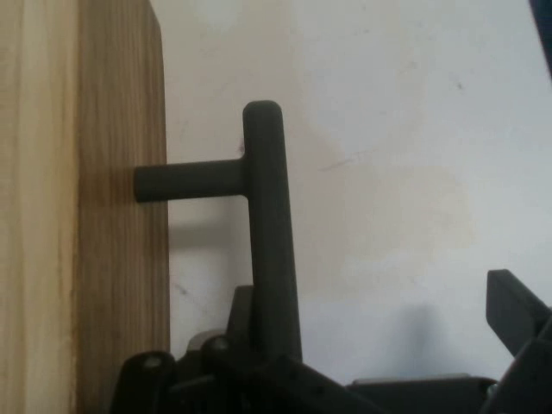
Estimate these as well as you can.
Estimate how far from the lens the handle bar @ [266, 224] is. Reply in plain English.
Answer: Around 17.3 centimeters.
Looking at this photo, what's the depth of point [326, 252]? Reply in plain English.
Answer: Roughly 24.9 centimeters.
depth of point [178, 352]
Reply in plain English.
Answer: Roughly 24.1 centimeters from the viewpoint.
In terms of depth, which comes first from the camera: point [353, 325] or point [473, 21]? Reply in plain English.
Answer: Point [353, 325].
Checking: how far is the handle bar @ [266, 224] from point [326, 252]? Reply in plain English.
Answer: Roughly 8.3 centimeters in a straight line.
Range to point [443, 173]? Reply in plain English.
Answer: About 25.7 centimeters from the camera.
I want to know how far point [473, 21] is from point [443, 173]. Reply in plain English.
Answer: The distance is about 8.7 centimeters.
